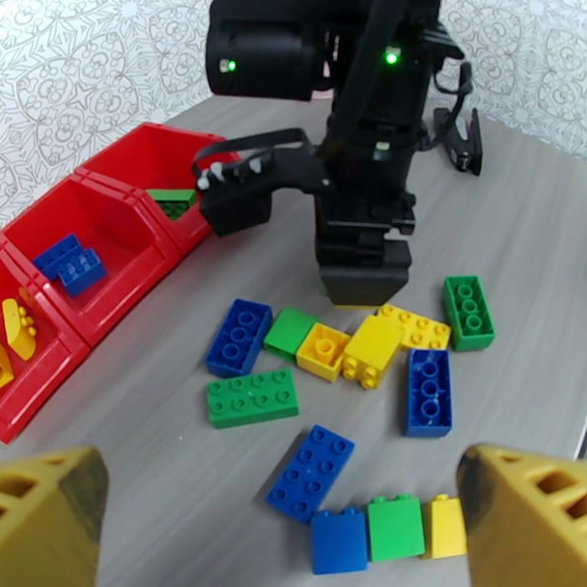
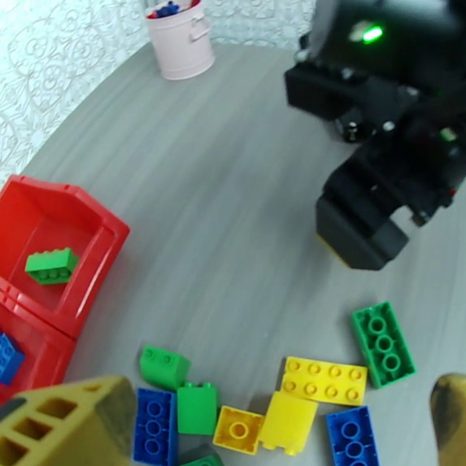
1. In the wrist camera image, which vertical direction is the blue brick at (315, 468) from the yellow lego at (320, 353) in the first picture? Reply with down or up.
Down
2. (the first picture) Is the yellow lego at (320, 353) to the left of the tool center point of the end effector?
Nope
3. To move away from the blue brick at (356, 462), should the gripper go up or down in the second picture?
Up
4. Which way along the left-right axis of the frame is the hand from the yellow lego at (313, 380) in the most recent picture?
Left
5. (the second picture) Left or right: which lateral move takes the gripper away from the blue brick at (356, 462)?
Left
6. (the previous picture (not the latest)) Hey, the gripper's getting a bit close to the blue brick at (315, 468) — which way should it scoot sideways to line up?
Right
